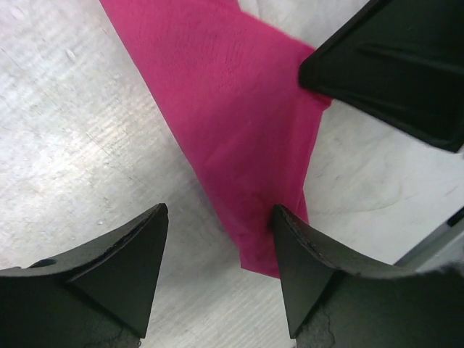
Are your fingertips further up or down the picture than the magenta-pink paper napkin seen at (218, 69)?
Down.
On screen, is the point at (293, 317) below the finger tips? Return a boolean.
True.
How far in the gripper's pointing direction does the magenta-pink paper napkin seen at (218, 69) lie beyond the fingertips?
Roughly 0.050 m.
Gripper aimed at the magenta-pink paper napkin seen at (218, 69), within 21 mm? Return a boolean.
false
